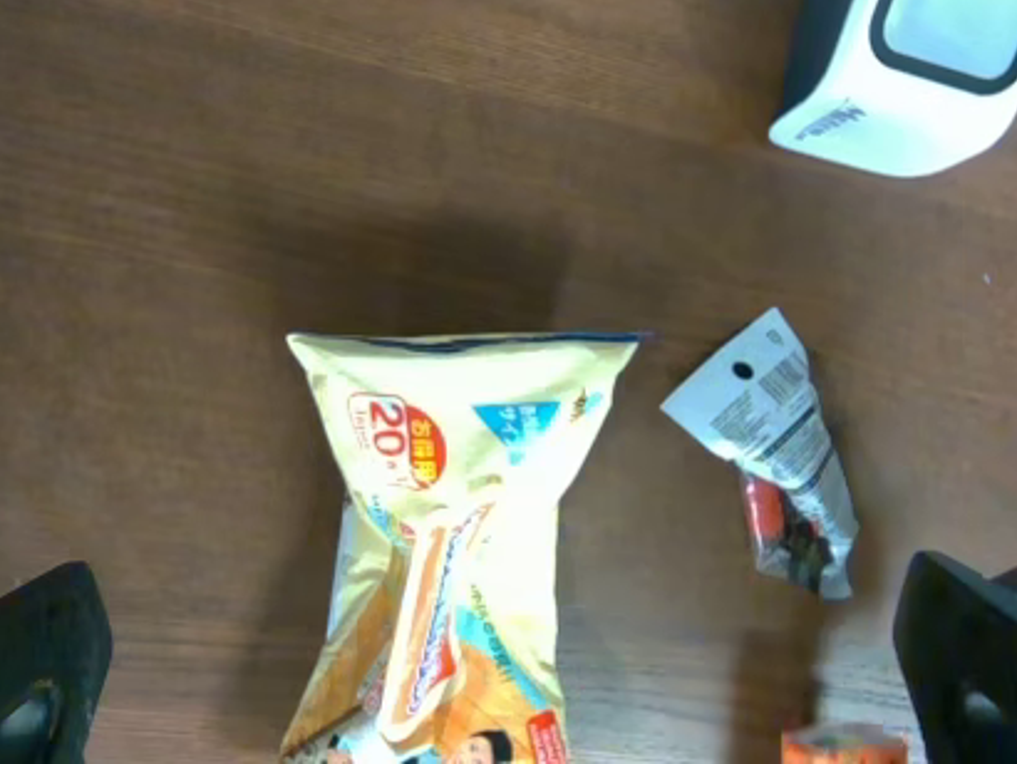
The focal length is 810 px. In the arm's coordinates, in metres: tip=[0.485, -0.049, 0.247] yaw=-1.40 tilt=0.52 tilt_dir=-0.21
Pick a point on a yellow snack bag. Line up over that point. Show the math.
Yellow snack bag: pixel (465, 415)
Going straight down, the gripper lands at: (393, 430)
Offset right in the image ≈ 0.025 m
Offset up in the image ≈ 0.004 m
Image right, in the arm's axes = (cos(yaw), sin(yaw)) = (cos(-1.40), sin(-1.40)) = (0.170, -0.985)
Image up, in the arm's axes = (-sin(yaw), cos(yaw)) = (0.985, 0.170)
Move = offset right × image right + offset up × image up = 0.025 × (0.170, -0.985) + 0.004 × (0.985, 0.170) = (0.008, -0.024) m
New position = tip + move = (0.485, -0.049) + (0.008, -0.024) = (0.493, -0.073) m
Length of the move = √(0.008² + (-0.024)²) = 0.025 m
Lined up before the move (within 0.02 m)? 0.025 ≥ 0.02, so no
